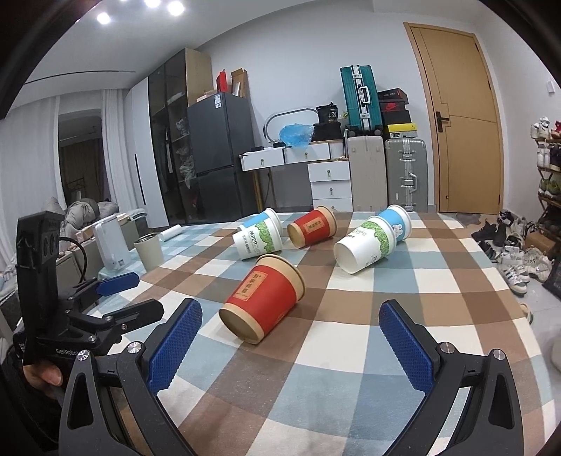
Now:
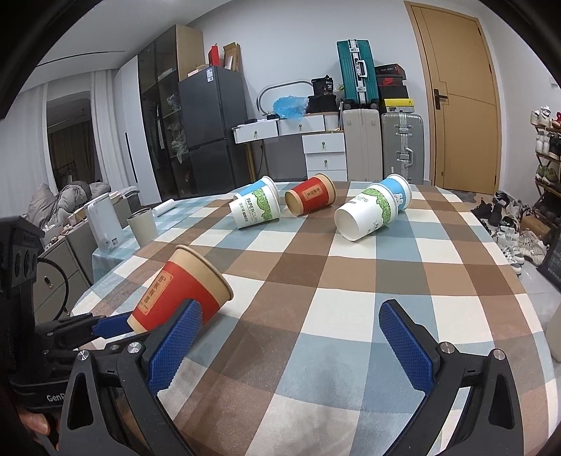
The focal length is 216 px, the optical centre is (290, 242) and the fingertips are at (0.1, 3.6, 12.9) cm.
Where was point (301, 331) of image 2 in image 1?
[295, 362]
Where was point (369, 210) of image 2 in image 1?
[367, 243]
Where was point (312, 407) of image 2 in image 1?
[302, 432]
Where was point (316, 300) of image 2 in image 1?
[311, 332]
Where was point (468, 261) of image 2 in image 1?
[466, 289]
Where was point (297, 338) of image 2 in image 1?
[292, 368]
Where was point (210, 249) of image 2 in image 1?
[213, 279]
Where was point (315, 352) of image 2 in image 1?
[308, 381]
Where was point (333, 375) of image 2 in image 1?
[323, 403]
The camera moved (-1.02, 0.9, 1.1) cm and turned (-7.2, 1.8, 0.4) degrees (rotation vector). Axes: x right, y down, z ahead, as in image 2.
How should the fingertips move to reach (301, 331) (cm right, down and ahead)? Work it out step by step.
In image 1: (295, 362)
Lens distortion: large, but it has little effect on this depth
With the camera's turn undone = (295, 362) rotated by (7.2, -1.8, -0.4) degrees = (289, 329)
Parallax in x = 289 - 301 = -12 px
Pixels from centre = 289 - 290 = -1 px
Depth = (focal length · move right - pixels from centre · move ahead) / parallax = (216 · (-1.02) - (-1) · 1.1) / (-12) = (-220.32 - (-1.1)) / (-12) = -219.22 / (-12) = 18.3 cm
Right of the camera ≈ 1.0 cm
Down from the camera ≈ 8.0 cm
Offset = (right, down, depth) - fingertips = (1.0, 8.0, 18.3) - (0.1, 3.6, 12.9) = (0.9, 4.4, 5.4) cm
Is that point where the fingertips would close? no
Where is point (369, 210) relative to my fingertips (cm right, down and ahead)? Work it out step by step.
In image 1: (367, 243)
Lens distortion: small
With the camera's turn undone = (367, 243) rotated by (7.2, -1.8, -0.4) degrees = (360, 215)
Parallax in x = 360 - 369 = -9 px, too small to triangulate
Depth ≈ 29.2 cm
Right of the camera ≈ 11.3 cm
Down from the camera ≈ -4.6 cm
Offset = (right, down, depth) - fingertips = (11.3, -4.6, 29.2) - (0.1, 3.6, 12.9) = (11.2, -8.2, 16.3) cm
Is that point where the fingertips would close? no
